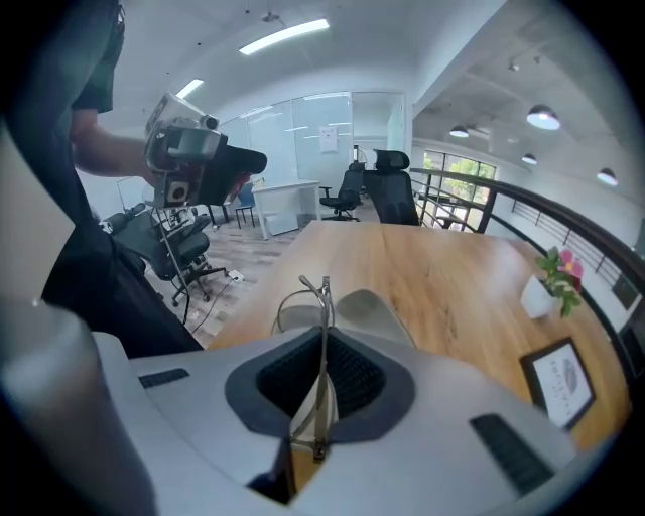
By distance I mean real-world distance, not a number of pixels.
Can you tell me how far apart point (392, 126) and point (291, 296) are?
348.5cm

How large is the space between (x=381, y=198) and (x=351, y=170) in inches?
66.66

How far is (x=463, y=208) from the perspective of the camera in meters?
4.525

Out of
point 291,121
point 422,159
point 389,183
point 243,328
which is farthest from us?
point 422,159

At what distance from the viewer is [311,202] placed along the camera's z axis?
121.99 inches

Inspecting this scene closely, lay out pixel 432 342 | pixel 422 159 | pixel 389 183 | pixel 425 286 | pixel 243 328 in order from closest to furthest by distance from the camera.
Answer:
pixel 432 342 → pixel 243 328 → pixel 425 286 → pixel 389 183 → pixel 422 159

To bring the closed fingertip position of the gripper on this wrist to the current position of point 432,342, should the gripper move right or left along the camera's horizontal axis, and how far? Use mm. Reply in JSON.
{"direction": "right", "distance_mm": 157}

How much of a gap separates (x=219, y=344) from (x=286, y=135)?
11.186 ft

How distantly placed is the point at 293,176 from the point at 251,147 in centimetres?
120.6

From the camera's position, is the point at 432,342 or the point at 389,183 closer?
the point at 432,342

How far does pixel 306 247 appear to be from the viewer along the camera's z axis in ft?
1.363

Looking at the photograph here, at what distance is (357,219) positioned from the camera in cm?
260.6

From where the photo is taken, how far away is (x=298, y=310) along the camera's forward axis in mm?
221

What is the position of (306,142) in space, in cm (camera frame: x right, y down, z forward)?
(-35.8, -212.9, 247.9)

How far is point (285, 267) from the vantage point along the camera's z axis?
0.343 meters

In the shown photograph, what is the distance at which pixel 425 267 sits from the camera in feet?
1.011

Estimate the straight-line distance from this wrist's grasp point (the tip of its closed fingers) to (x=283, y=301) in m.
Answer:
0.165

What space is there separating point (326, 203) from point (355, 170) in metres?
0.786

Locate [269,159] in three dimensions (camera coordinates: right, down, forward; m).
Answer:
(-1.173, -2.000, 2.771)

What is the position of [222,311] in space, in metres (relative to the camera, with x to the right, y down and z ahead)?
(-0.887, 0.482, 1.118)

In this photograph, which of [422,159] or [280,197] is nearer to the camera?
[280,197]

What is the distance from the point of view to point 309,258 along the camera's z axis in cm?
36.9

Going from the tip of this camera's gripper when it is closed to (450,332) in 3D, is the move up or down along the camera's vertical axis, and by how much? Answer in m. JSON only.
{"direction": "down", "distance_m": 0.062}

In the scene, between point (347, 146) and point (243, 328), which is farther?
point (347, 146)

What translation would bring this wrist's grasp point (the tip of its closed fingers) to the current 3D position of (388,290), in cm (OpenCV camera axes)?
(12.1, 1.1, 15.7)

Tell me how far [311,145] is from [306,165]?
0.395 m

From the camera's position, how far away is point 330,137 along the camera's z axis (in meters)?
2.359
